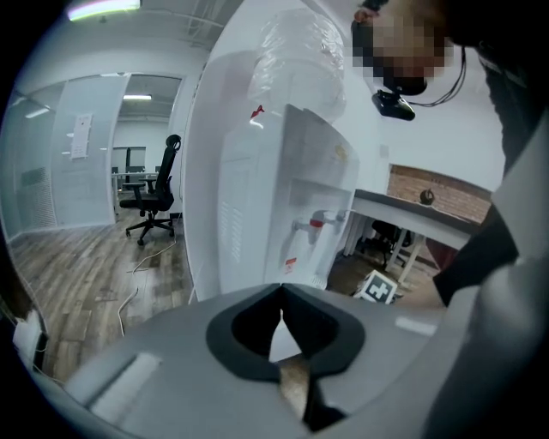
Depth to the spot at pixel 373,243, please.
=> Roughly 1.70 meters
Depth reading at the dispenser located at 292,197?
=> Roughly 0.18 meters
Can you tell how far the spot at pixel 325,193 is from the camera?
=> Roughly 0.23 meters
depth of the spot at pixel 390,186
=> Roughly 1.68 meters
